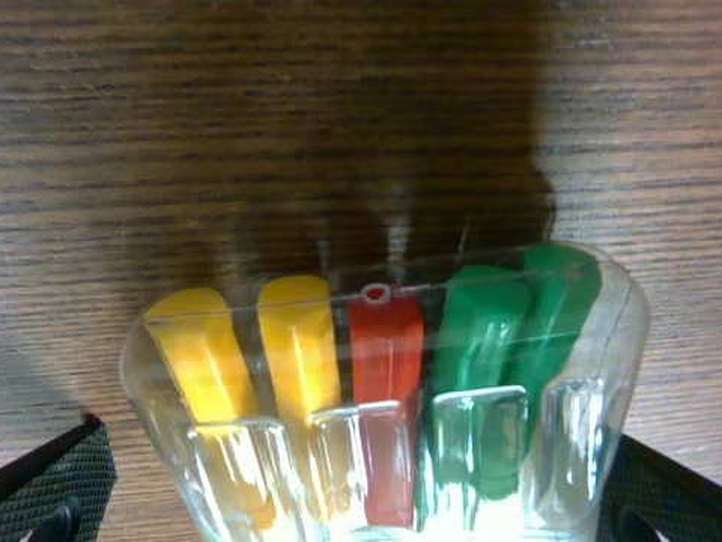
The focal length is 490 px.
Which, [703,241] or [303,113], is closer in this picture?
[303,113]

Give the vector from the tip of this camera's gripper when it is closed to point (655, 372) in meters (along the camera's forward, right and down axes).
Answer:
(0.013, 0.068, -0.013)

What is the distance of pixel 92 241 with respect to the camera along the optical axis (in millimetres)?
71

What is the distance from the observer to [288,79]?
0.207ft

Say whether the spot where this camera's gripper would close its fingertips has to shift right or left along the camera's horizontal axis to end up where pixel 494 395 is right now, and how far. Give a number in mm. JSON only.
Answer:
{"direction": "right", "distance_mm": 24}

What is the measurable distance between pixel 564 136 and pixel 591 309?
2.6 cm

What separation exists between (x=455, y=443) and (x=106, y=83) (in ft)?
0.225

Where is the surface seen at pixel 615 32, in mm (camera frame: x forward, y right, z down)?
(67, 34, -32)

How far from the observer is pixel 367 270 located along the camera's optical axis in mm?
79

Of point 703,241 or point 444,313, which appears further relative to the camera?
point 703,241

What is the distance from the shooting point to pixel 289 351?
0.068 metres

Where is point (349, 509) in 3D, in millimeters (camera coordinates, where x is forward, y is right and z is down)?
(76, -2, 37)

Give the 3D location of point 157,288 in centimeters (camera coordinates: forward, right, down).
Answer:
(7.7, -3.3, 0.3)

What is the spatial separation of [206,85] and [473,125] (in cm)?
3.7

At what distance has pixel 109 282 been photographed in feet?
0.248

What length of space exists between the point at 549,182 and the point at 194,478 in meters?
0.072

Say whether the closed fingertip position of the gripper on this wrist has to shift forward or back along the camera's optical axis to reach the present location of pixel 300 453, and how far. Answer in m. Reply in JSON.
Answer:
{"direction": "back", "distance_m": 0.023}

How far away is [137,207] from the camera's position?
7.0 centimetres

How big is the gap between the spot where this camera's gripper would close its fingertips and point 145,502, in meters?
0.049

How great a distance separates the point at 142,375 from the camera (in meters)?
0.071

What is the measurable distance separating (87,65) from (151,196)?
18 mm

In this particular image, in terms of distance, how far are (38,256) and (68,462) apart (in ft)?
0.115

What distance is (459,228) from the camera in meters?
0.080

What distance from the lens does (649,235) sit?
0.087 m
